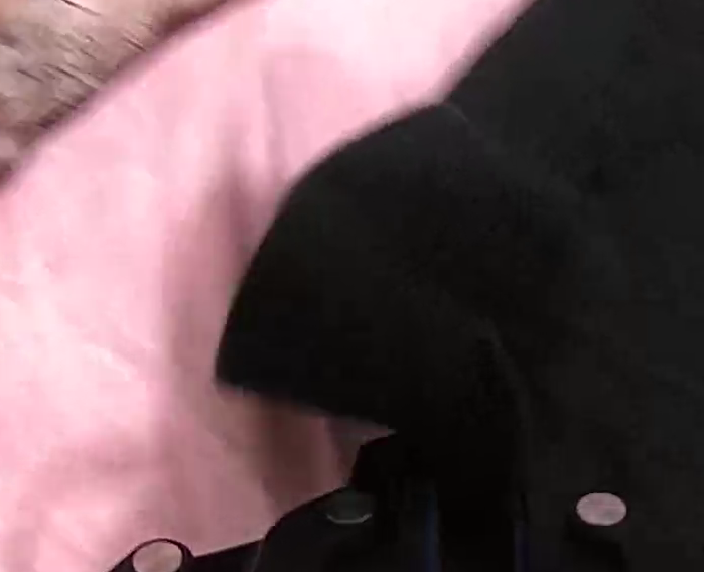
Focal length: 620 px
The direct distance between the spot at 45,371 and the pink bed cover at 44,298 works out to 0.02 meters.
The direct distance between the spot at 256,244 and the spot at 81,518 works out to 0.09 meters.
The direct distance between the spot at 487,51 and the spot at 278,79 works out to 0.07 meters.
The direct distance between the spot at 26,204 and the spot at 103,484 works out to 0.08 meters.
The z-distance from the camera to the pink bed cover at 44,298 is 0.15 meters.
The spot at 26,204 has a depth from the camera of 0.16 meters.
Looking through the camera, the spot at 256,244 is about 0.17 meters away.
